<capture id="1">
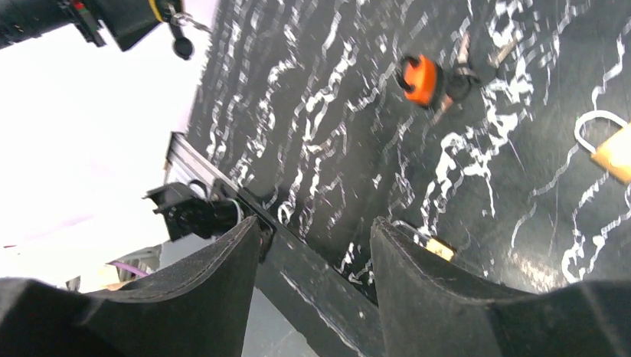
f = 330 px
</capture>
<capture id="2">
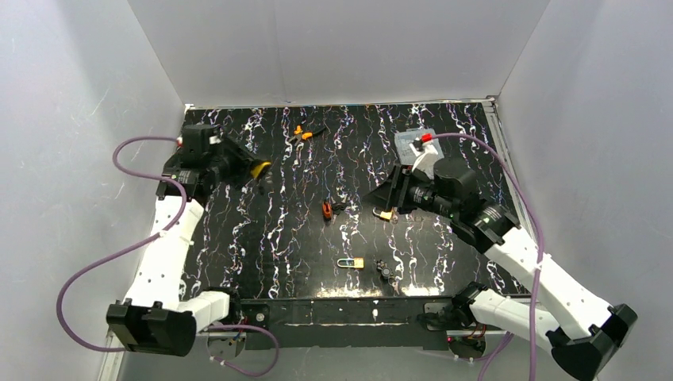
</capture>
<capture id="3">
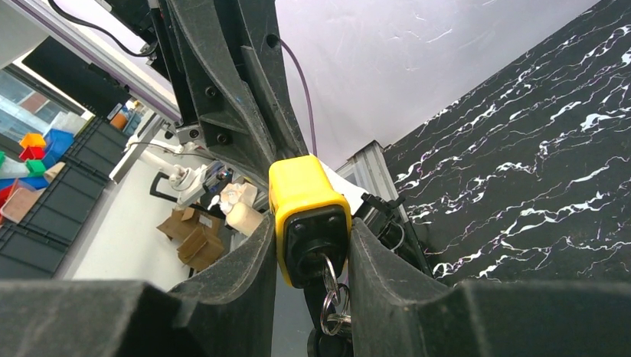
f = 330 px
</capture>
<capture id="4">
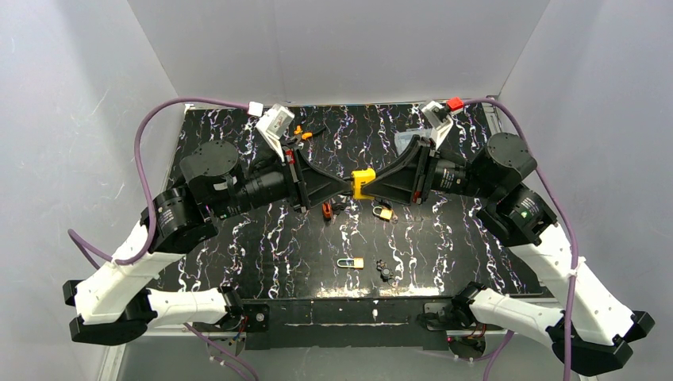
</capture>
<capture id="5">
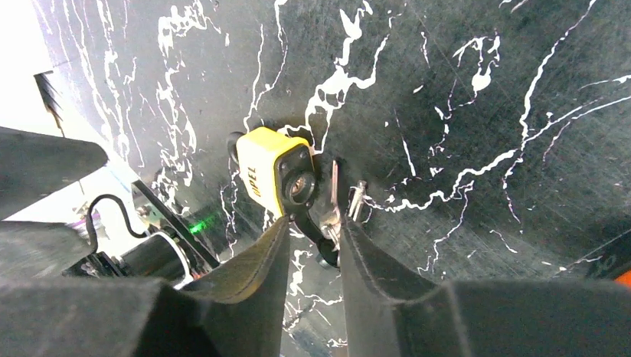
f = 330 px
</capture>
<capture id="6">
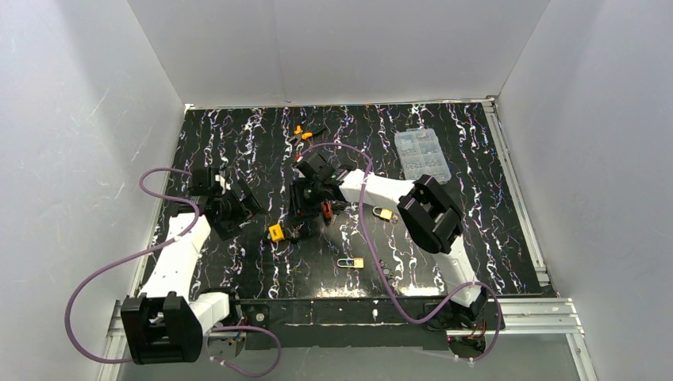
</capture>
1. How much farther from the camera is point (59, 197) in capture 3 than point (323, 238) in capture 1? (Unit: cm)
168.2cm
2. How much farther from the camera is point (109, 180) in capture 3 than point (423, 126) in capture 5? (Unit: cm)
238.7cm
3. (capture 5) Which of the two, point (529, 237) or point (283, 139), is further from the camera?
Point (283, 139)
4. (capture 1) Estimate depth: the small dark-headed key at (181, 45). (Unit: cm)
~36.7cm
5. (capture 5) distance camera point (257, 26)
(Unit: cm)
~17.3cm
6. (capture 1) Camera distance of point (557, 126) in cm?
~28.3cm
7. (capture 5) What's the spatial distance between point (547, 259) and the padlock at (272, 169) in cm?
~12.6cm
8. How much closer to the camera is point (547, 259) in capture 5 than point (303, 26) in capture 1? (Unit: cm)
37.5cm
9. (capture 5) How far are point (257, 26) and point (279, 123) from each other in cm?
~5.3cm
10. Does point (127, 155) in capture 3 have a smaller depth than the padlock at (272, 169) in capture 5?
No
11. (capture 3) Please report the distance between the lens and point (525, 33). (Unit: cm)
~73.2cm
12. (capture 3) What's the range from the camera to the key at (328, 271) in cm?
~12.3cm
